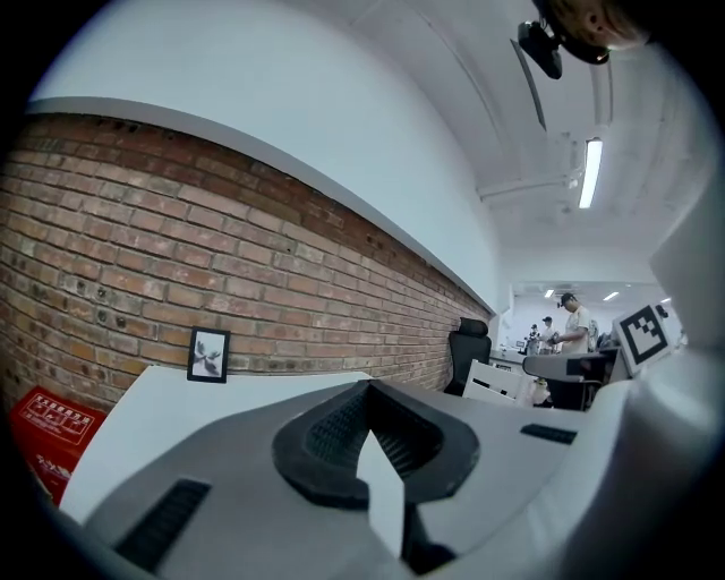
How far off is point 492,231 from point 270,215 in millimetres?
3092

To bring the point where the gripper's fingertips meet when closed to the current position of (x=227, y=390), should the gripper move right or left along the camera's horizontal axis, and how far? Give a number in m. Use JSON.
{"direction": "left", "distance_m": 0.374}

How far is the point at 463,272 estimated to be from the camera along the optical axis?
4.210ft

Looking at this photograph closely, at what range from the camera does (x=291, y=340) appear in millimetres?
561

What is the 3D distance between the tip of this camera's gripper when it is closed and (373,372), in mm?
796

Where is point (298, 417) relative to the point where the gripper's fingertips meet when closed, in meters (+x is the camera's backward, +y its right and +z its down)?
(0.047, -0.037, 0.002)

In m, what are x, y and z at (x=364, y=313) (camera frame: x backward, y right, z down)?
(-0.779, -0.003, 0.097)

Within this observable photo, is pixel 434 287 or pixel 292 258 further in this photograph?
pixel 434 287

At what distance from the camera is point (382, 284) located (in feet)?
2.806

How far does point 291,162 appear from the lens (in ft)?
1.411

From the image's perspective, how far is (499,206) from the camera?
223.4 cm

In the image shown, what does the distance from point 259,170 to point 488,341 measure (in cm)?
207.7

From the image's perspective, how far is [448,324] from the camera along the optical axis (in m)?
1.407

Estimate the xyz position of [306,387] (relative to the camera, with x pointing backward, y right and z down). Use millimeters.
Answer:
(-501, -191, 315)

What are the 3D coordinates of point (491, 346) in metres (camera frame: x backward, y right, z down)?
(-1.426, 1.250, 0.534)

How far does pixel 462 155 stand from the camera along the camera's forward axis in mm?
1526

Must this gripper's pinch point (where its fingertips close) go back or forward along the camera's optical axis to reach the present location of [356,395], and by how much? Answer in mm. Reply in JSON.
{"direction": "back", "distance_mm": 19}

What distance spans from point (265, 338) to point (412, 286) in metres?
0.838

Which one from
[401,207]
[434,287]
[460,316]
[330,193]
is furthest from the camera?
[460,316]

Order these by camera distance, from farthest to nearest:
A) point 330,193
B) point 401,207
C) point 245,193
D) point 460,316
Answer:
point 460,316
point 401,207
point 330,193
point 245,193

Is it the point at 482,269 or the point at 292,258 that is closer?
the point at 292,258

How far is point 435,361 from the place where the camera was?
1.274m

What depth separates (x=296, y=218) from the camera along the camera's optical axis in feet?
1.847

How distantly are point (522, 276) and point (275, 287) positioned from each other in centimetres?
380.4

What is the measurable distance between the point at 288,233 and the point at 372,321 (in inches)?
20.77

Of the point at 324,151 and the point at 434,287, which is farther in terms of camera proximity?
the point at 434,287

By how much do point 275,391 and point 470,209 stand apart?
2.084 metres
